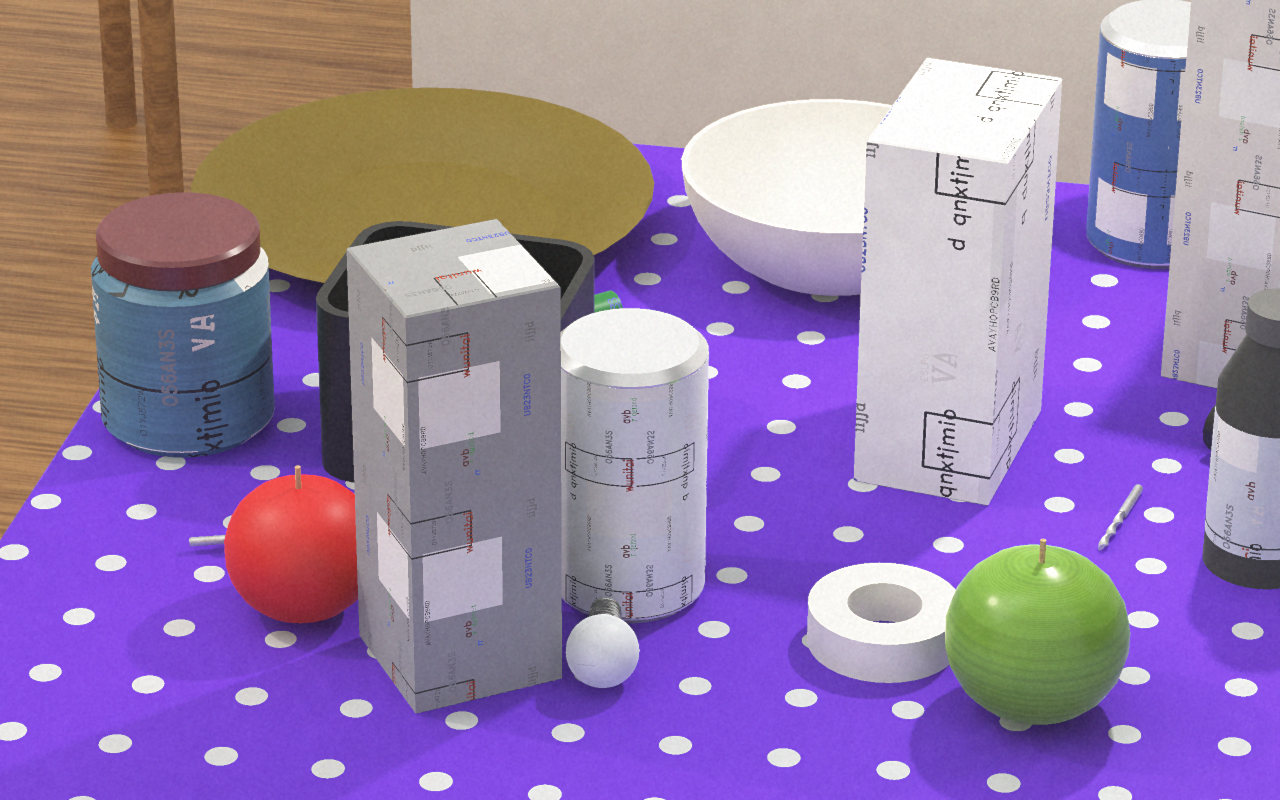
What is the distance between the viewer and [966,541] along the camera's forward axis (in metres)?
1.750

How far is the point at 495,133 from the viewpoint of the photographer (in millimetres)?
2086

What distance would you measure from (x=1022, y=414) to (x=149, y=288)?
402 mm

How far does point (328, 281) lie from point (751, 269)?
0.249 metres

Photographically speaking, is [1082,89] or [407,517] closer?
[407,517]

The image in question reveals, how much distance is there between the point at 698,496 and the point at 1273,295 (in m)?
0.260

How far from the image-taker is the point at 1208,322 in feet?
6.099

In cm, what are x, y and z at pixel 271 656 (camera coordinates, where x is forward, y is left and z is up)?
(166.5, 15.6, -10.8)

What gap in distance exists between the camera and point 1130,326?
75.93 inches

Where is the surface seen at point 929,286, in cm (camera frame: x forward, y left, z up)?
(173.5, -12.7, 5.0)

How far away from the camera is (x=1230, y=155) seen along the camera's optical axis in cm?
181.5

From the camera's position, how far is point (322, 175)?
205.7 cm

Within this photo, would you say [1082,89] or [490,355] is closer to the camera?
[490,355]

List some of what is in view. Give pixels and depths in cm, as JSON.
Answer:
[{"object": "plate", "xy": [426, 171], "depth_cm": 206.5}]

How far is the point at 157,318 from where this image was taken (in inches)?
69.66

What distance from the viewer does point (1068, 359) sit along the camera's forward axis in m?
1.899

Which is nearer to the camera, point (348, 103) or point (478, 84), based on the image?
point (348, 103)

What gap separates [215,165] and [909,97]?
0.438 meters
